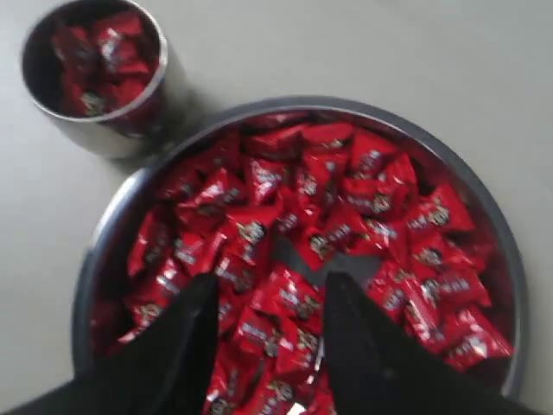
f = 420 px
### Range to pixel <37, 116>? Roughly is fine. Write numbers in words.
Twenty-seven centimetres.

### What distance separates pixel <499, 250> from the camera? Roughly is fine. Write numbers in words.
Twenty-three centimetres.

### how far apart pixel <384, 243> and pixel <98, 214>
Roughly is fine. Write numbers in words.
Seventeen centimetres.

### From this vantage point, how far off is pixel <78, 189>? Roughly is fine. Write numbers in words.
Twenty-six centimetres.

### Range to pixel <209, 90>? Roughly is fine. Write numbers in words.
Twenty-eight centimetres.

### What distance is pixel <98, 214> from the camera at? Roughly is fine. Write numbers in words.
Twenty-six centimetres.

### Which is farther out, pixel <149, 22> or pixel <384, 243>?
Pixel <384, 243>.

